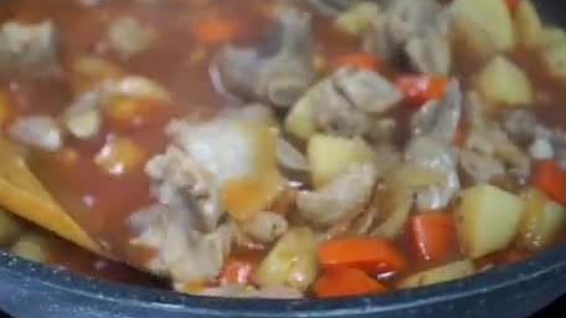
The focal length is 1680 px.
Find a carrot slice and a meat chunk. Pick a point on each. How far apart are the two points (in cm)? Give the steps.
Carrot slice: at (361, 255), depth ≈ 56.6 cm
Meat chunk: at (180, 241), depth ≈ 55.8 cm
Offset in the image plane ≈ 6.1 cm
Depth offset = 56.6 − 55.8 = 0.8 cm
Straight-line distance = √(offset in the image plane² + depth offset²) = √(6.1² + 0.8²) = 6.2 cm
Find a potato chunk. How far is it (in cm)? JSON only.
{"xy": [438, 275], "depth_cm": 55.5}
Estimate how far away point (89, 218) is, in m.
0.595
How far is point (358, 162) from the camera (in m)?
0.593
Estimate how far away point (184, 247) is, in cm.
55.6
